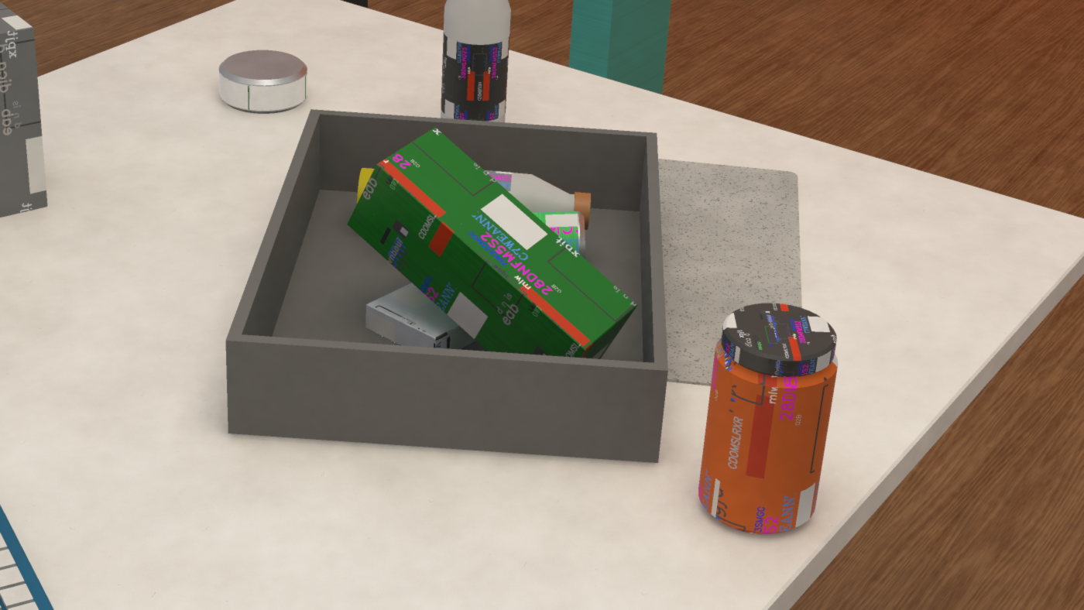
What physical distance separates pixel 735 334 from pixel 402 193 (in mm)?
284

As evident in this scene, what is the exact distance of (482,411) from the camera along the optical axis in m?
1.279

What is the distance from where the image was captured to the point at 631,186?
1623 mm

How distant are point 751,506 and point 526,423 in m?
0.169

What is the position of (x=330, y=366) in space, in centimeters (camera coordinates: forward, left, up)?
(126.5, 14.4, -4.2)

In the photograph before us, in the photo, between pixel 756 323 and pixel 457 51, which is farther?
pixel 457 51

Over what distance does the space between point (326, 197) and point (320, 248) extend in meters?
0.097

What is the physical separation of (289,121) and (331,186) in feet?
0.547

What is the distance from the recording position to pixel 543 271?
1.331m

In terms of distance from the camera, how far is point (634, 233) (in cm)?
159.6

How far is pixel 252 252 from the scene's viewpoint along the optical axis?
5.038 feet

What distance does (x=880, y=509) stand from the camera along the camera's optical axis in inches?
96.68

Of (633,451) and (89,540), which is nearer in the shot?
(89,540)

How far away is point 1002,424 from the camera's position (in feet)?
8.727

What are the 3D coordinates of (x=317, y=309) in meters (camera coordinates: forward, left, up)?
(1.449, 0.175, -0.003)

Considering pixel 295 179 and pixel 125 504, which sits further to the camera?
pixel 295 179

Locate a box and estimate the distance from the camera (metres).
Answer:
(485, 255), 1.317 metres

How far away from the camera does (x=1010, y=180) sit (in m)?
3.402
